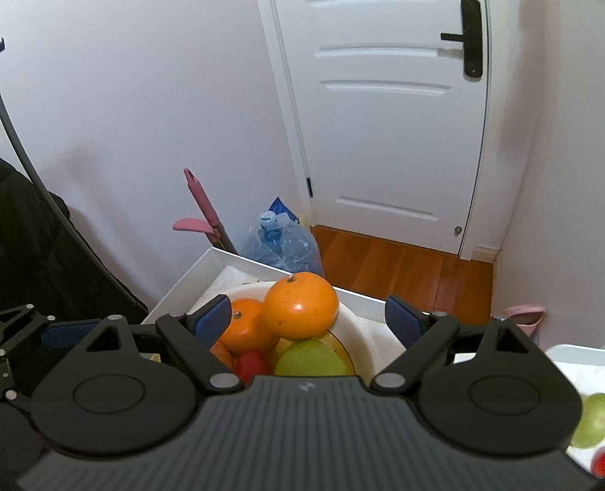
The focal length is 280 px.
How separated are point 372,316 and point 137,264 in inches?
27.55

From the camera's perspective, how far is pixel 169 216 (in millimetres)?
775

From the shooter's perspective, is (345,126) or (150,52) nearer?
(150,52)

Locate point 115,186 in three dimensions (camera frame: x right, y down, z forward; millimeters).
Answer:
(-479, -117, 589)

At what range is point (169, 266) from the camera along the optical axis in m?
0.808

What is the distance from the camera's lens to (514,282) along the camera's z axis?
763 millimetres

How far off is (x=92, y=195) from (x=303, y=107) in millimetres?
863

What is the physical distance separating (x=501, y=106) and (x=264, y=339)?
3.194ft

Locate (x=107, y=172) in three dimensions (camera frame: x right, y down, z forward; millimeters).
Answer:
(-487, -149, 560)

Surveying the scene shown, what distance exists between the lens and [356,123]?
1035 mm

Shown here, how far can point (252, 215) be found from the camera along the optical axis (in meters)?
1.135

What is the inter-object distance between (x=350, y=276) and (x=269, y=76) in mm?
928

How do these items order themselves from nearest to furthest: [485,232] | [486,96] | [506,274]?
[486,96], [506,274], [485,232]

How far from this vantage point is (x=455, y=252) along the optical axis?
1.203m

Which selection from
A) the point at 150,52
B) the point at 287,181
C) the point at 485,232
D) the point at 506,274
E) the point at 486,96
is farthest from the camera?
the point at 287,181

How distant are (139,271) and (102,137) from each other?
0.389 meters

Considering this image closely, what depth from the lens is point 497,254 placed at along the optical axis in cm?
107.4

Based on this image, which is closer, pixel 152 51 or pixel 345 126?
pixel 152 51

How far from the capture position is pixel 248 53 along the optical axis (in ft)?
2.860

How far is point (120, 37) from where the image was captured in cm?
45.5

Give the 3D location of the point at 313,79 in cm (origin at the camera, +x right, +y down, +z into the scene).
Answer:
(3.2, -59.3, 98.4)

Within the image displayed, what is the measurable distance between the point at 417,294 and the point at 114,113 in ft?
4.074

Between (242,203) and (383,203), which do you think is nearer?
(242,203)
